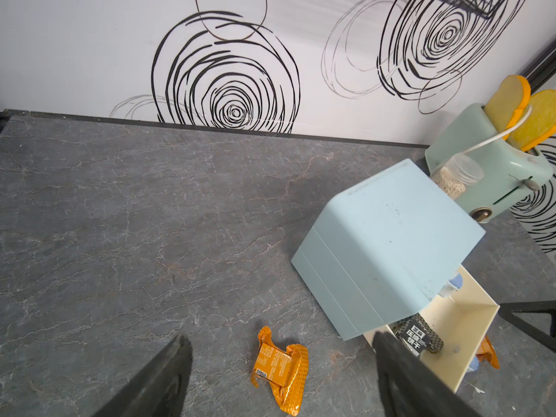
What distance is the orange packet @ x=281, y=367 from the robot's fingertips in inches? Answer in JSON. -> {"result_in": 8.9}
